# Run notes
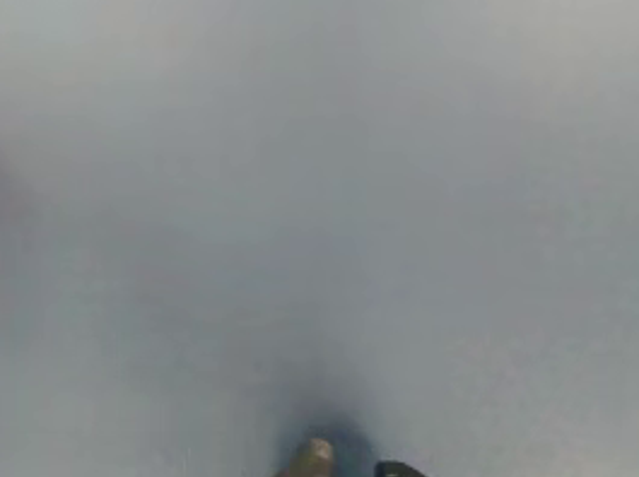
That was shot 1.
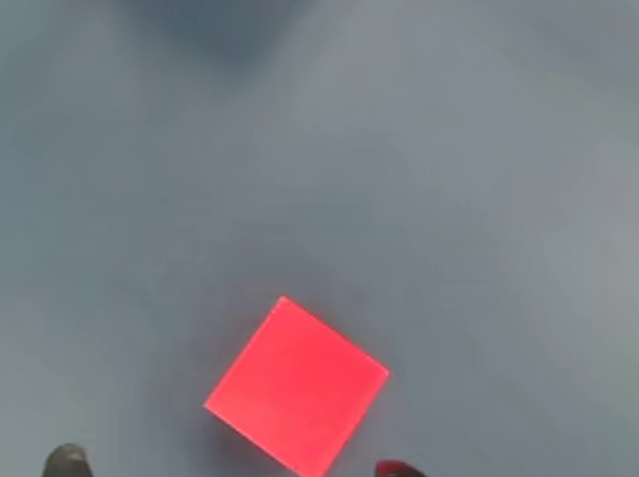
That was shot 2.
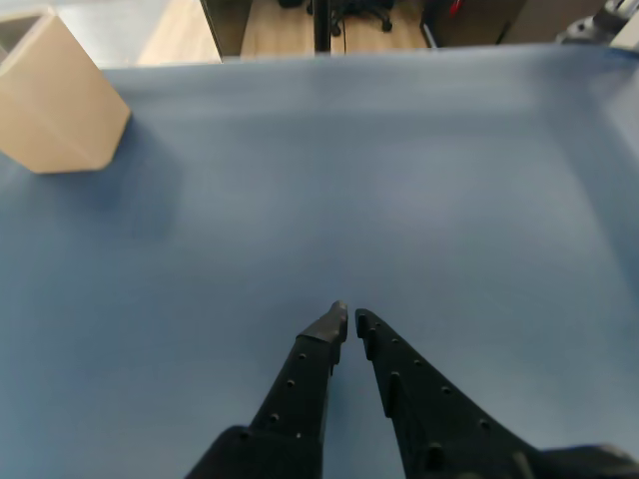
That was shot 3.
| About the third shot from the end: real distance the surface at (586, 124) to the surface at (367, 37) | 61 mm |
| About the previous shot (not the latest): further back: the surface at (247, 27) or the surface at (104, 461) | The surface at (247, 27) |
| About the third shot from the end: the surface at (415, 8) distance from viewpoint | 169 mm |
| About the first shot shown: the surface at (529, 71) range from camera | 166 mm |
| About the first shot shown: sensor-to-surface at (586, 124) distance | 163 mm |
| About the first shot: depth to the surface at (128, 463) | 142 mm |
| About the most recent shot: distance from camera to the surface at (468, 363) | 158 mm |
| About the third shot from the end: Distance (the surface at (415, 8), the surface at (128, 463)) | 142 mm |
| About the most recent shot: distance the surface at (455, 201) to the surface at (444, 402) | 171 mm |
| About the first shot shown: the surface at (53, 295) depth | 150 mm |
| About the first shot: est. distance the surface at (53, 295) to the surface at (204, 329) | 41 mm |
